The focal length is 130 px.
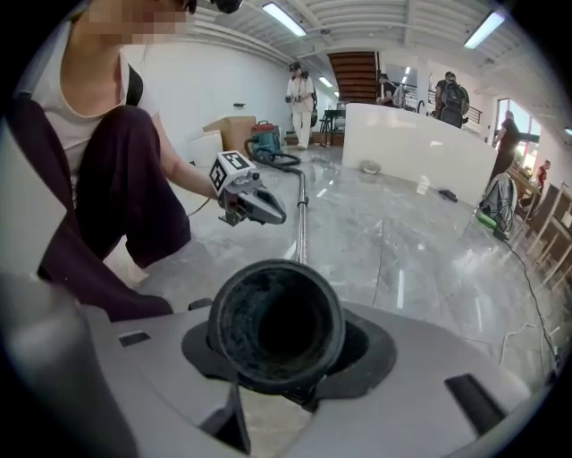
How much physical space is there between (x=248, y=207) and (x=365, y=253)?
0.333 meters

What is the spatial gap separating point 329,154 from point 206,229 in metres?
1.936

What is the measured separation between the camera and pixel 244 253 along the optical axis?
0.377 metres

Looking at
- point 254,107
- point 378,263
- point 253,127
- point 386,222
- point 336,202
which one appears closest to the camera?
point 378,263

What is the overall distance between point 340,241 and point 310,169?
870mm

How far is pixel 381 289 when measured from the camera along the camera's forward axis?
264 mm

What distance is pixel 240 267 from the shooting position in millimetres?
340

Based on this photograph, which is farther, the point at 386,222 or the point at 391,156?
the point at 391,156

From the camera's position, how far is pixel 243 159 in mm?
284

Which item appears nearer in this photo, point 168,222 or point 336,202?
point 168,222

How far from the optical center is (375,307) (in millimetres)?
234

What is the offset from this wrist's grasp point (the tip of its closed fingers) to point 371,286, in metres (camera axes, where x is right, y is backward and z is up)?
(0.203, -0.166, -0.075)

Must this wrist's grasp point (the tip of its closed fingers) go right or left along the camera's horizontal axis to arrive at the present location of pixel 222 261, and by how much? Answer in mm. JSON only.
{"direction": "left", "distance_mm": 176}

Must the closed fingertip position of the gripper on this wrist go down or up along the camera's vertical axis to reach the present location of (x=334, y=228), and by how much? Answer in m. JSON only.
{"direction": "up", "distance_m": 0.063}

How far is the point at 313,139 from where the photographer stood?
11.027 ft

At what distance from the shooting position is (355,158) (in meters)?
1.062

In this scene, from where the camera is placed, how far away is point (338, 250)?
367 mm

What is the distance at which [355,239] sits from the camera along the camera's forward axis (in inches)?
15.75

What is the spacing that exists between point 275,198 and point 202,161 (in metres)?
2.107

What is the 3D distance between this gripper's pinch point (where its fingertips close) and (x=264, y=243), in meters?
0.306

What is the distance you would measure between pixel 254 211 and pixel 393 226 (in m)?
0.503

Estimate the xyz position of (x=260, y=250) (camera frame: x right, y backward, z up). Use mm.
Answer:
(-77, -383, -56)

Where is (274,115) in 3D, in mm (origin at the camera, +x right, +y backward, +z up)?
(-347, -3110, 3243)

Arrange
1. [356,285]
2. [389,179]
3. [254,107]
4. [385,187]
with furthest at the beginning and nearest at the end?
1. [254,107]
2. [389,179]
3. [385,187]
4. [356,285]

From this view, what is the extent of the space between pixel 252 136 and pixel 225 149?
78.1 centimetres

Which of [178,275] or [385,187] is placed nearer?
[178,275]

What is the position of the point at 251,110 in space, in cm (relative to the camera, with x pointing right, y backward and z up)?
(-83.7, -250.4, 284.7)
